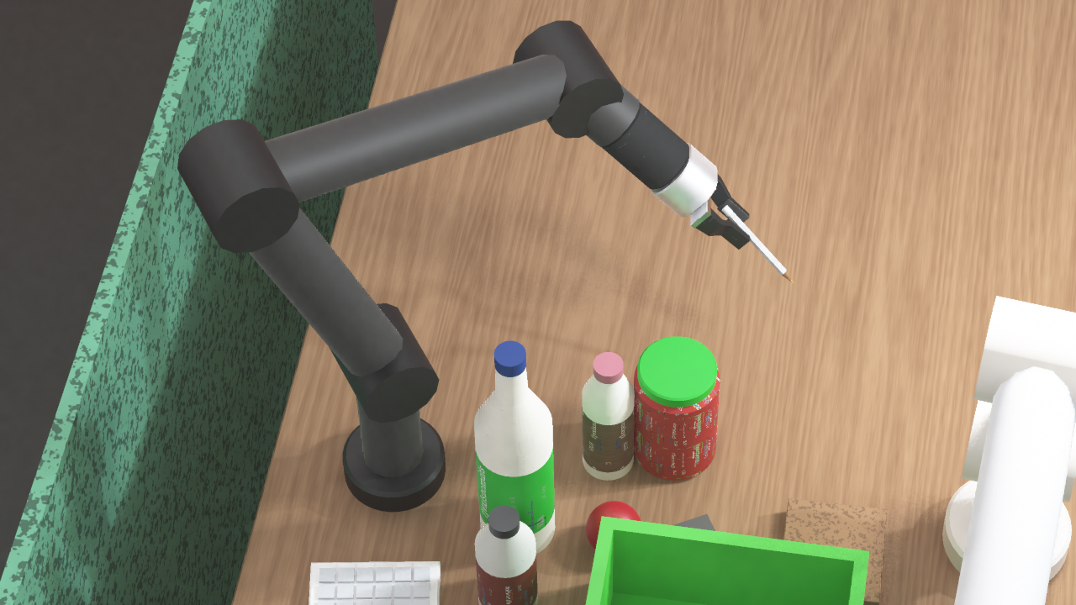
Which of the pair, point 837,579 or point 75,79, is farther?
point 75,79

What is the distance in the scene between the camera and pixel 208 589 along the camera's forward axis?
11.434 feet

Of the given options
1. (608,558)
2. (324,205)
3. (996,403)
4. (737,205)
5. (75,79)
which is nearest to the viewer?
(996,403)

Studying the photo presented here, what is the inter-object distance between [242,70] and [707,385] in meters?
0.833

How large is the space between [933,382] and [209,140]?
0.905m

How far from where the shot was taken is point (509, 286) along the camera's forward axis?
3.037 meters

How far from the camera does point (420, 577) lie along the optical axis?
279.8cm

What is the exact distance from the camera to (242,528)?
3642 millimetres

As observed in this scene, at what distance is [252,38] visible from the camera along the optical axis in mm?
3351

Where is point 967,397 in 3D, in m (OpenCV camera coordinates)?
(0.451, 0.100, 2.938)

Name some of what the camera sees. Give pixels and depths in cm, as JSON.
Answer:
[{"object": "bottle", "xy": [608, 419], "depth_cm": 279.5}, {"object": "jar", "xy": [676, 408], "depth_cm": 277.8}]

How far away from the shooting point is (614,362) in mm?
2766

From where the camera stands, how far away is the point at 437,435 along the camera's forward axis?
113.40 inches

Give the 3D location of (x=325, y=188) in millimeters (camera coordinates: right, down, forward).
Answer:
(-189, -102, 2494)

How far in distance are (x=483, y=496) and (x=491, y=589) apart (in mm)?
95

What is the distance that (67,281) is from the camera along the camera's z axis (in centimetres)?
422.0

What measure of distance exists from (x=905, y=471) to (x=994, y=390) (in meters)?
0.430
